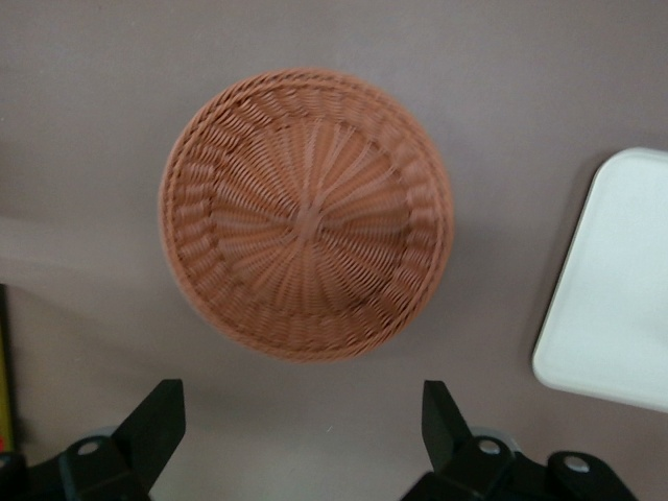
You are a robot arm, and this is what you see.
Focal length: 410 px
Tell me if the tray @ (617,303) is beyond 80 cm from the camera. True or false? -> False
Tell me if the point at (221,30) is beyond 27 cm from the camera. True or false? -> True
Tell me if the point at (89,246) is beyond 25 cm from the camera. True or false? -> True
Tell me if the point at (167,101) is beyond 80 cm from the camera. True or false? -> False
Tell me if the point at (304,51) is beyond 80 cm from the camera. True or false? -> False
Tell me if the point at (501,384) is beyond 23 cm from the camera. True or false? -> True
